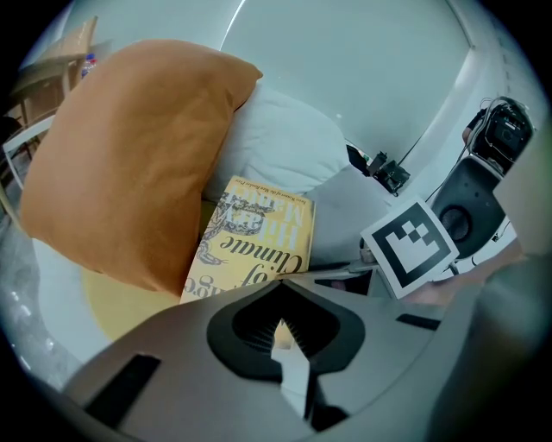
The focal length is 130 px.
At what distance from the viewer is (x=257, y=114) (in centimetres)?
26.3

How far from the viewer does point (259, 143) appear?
0.28 metres

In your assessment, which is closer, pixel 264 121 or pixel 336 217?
pixel 336 217

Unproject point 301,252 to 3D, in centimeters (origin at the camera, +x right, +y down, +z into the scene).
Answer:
(3.4, 5.1, 19.3)

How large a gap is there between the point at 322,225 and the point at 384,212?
147mm

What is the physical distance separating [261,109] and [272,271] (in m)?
0.36

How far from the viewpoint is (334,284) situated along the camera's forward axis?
0.397 feet

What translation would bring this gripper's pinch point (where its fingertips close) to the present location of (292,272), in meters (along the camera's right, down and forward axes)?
(0.012, 0.023, 0.069)

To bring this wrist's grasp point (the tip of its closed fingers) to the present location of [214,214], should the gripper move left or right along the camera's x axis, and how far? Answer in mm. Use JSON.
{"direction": "left", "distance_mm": 105}

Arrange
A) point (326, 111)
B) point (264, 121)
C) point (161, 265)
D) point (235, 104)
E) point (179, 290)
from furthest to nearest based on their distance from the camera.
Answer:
point (326, 111) → point (264, 121) → point (235, 104) → point (179, 290) → point (161, 265)

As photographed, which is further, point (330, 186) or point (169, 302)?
point (330, 186)

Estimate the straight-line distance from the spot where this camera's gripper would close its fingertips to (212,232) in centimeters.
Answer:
12.6

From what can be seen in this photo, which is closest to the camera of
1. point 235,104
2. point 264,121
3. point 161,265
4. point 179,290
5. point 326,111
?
point 161,265

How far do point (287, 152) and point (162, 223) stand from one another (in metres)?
0.27

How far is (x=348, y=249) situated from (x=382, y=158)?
1.07m

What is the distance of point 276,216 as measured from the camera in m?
0.20

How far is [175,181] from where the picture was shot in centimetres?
12.7

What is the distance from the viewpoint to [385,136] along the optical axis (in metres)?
0.80

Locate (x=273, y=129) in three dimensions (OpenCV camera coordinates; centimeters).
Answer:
(-1.3, -21.5, 27.6)

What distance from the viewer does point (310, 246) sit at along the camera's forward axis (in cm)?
20.0

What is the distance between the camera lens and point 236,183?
0.21 m

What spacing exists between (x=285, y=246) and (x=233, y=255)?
77 millimetres

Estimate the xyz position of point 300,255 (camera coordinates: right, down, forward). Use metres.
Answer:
(0.032, 0.055, 0.191)

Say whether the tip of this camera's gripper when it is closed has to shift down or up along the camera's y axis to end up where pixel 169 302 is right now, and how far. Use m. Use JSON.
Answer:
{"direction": "down", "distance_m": 0.062}

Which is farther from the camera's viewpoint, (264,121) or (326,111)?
(326,111)

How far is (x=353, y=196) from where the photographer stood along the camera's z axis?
0.25 meters

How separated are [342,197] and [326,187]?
4.4 cm
